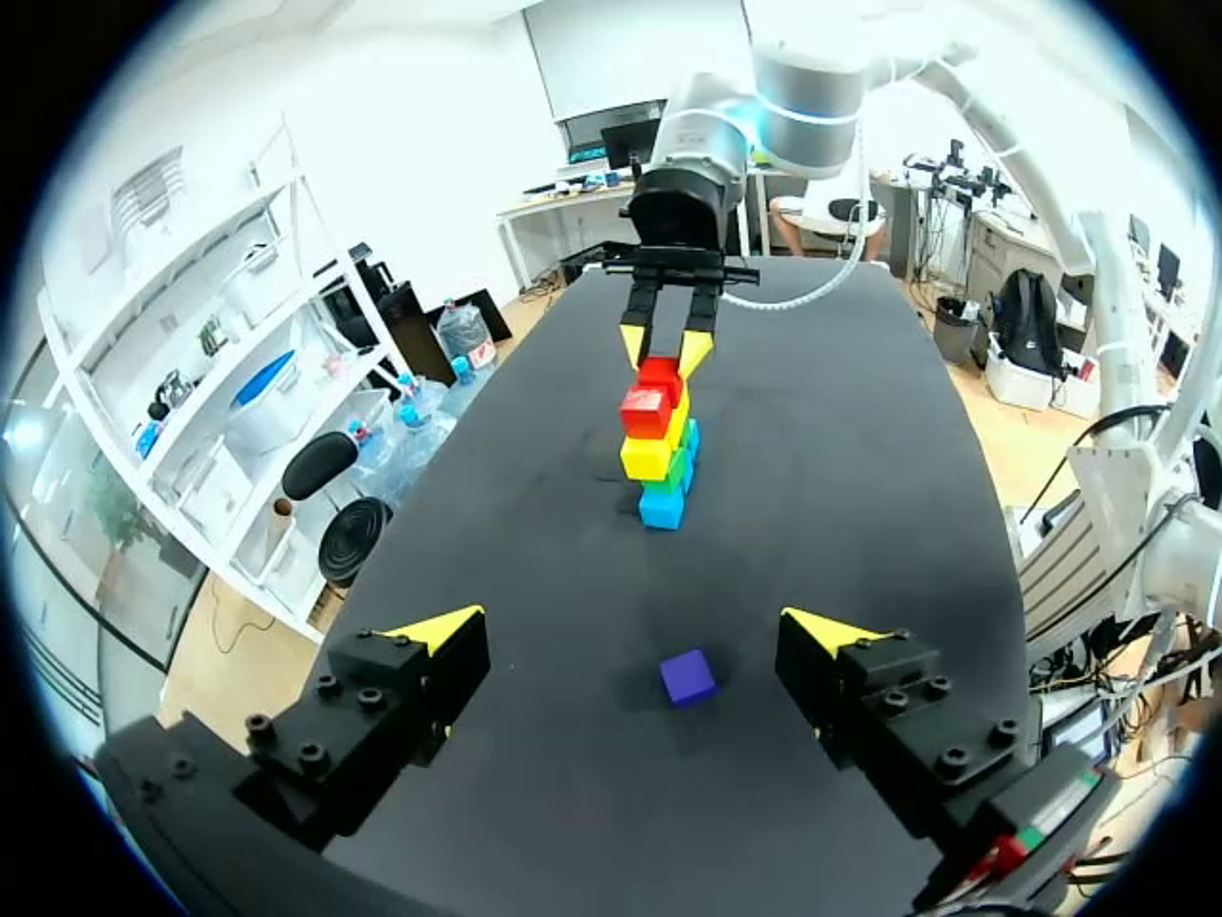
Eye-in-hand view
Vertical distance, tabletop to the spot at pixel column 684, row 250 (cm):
19
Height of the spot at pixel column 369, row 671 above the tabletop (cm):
24
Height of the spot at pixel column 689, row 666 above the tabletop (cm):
3
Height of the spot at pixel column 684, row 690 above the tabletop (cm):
3
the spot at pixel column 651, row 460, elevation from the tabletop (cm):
8
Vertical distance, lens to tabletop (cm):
30
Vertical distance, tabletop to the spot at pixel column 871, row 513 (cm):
0
